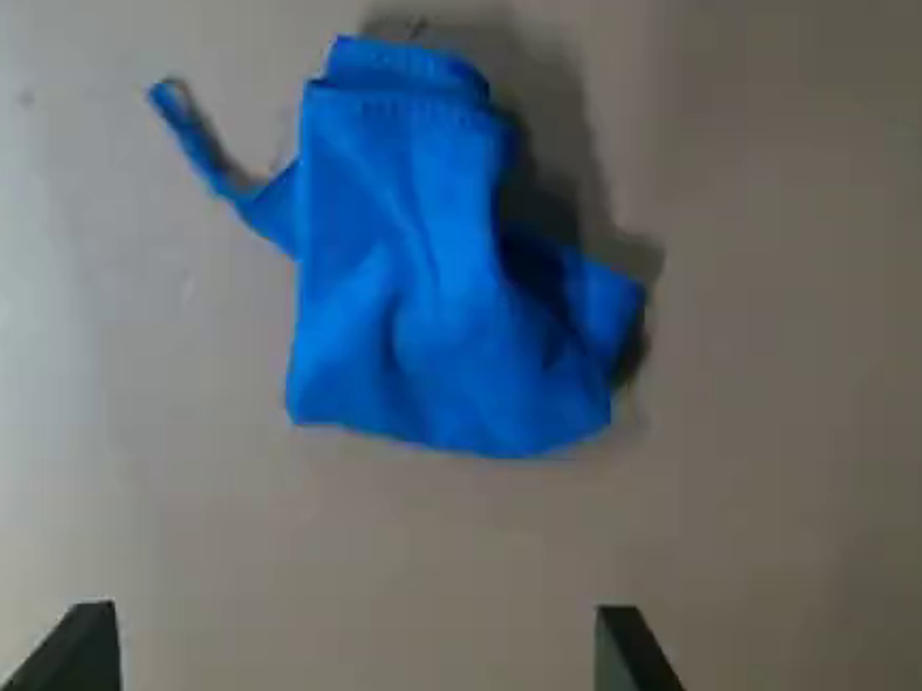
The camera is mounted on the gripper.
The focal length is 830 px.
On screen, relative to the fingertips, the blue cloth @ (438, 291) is higher.
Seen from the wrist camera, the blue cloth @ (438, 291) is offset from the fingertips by 0.018 m to the right.
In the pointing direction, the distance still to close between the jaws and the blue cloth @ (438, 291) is 0.121 m.
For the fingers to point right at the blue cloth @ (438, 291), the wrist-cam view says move up.
